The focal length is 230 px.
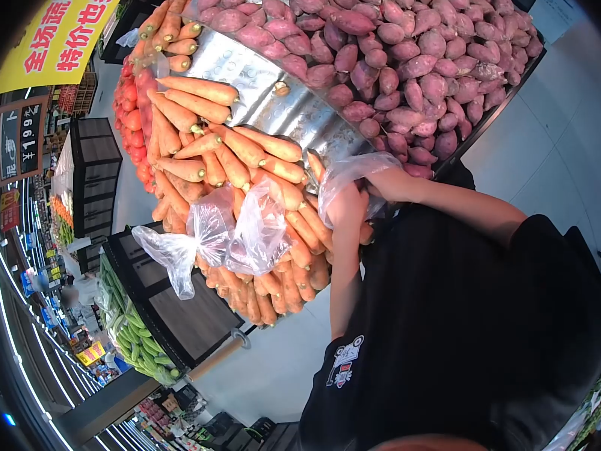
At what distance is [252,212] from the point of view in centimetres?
41.8

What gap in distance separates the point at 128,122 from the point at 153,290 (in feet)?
5.568

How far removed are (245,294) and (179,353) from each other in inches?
55.56

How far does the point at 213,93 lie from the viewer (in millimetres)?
425

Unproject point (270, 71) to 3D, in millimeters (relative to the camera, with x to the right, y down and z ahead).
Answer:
(-72, -345, 432)

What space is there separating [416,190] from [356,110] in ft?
0.692

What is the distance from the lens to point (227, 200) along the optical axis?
49.6cm

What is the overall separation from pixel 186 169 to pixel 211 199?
0.097 meters

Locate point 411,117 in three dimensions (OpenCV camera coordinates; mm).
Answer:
(221, -221, 391)

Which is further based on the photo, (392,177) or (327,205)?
(327,205)

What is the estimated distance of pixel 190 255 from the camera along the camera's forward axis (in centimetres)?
47.9

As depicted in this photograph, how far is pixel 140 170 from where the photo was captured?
2.618ft

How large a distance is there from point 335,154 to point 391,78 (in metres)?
0.245

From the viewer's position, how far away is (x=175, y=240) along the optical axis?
0.475 meters

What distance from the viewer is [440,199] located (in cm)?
36.2

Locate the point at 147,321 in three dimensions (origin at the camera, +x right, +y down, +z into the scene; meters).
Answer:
(-1.309, 0.792, 1.516)

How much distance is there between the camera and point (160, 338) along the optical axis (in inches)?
58.60

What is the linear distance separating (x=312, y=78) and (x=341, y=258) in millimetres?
378

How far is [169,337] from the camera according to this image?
153.6cm
